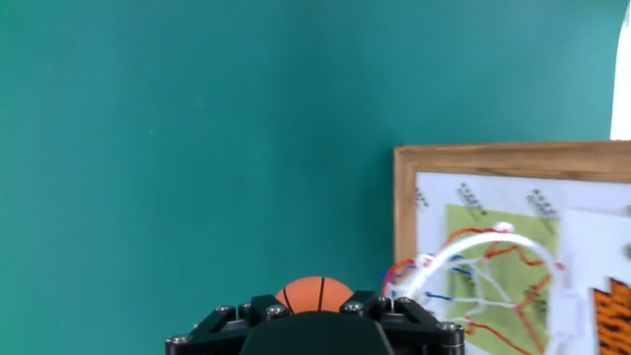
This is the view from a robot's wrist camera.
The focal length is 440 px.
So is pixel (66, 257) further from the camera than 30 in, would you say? No
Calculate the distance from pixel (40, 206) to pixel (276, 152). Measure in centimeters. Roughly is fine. 27 cm
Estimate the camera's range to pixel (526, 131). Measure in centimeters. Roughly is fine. 55 cm
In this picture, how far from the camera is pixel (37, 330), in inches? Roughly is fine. 20 in
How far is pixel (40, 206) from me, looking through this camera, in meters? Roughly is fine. 0.49 m
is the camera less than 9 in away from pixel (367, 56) No
